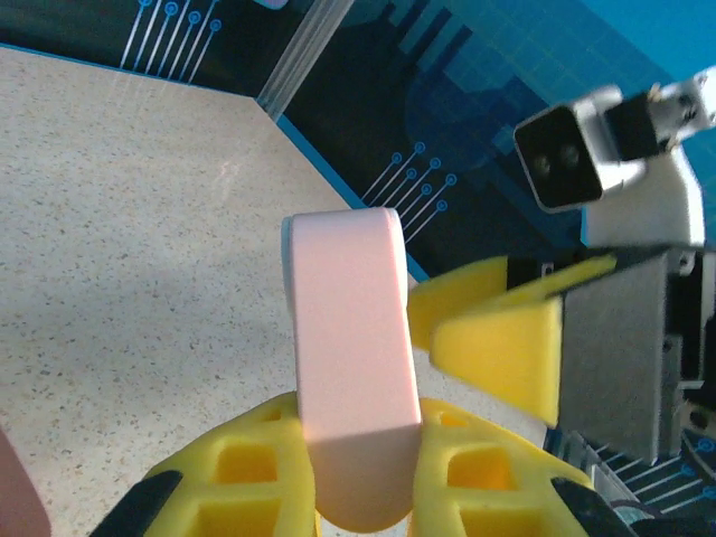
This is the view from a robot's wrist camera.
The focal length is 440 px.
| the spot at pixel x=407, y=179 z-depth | 72 cm |
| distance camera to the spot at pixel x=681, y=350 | 13 cm |
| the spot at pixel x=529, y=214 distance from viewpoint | 63 cm |
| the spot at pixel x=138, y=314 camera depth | 33 cm |
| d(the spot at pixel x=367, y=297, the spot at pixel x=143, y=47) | 64 cm |
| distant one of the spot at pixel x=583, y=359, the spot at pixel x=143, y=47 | The spot at pixel x=143, y=47 |
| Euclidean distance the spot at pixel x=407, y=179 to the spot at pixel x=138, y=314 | 49 cm |
